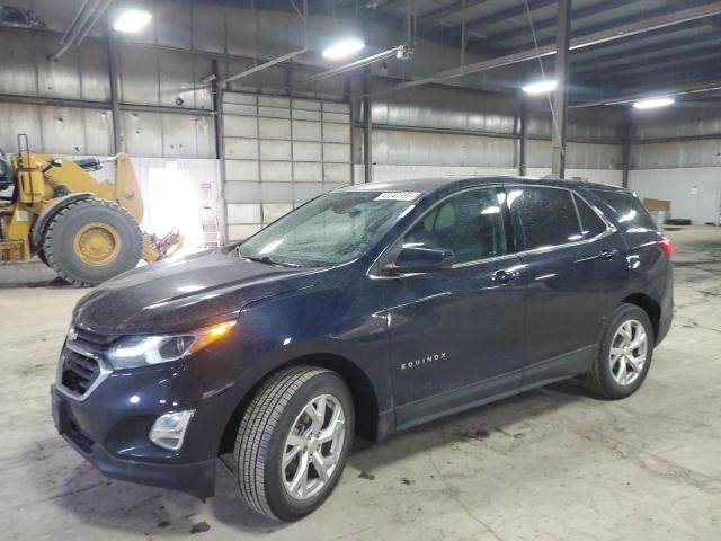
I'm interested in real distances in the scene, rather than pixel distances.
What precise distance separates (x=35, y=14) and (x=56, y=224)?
6128mm

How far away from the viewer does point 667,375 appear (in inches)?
164

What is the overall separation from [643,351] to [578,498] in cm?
165

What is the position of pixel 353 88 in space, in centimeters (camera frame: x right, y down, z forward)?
(-22, -546, 1622)

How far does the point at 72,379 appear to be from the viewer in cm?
231

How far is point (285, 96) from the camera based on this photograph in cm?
1500

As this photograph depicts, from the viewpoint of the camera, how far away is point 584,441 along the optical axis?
120 inches

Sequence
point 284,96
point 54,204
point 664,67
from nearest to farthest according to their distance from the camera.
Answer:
point 54,204 < point 284,96 < point 664,67

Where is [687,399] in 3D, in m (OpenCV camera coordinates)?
(2.23, 0.88, 3.69)

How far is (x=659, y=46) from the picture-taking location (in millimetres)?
16562

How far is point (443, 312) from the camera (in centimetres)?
264

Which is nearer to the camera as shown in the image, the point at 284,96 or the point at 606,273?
the point at 606,273

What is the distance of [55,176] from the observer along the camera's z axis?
8.51m

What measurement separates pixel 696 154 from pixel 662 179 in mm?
1651

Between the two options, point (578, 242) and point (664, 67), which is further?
point (664, 67)

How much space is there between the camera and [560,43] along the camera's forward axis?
9.08 m

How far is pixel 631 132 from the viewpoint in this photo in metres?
24.8

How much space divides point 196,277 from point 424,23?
14.9 m

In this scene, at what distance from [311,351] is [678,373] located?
336cm

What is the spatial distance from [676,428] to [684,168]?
24.3m

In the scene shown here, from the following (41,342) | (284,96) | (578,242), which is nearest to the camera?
(578,242)

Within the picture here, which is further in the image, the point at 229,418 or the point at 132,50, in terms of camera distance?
the point at 132,50

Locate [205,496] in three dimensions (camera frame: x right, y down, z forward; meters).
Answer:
(-0.60, 0.88, 2.11)
